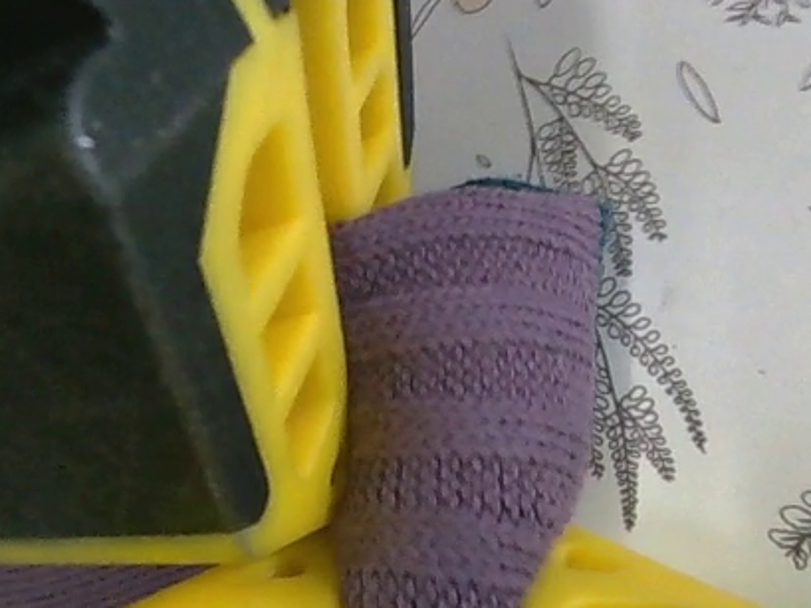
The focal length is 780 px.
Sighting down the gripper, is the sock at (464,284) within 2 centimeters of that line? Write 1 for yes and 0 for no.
0
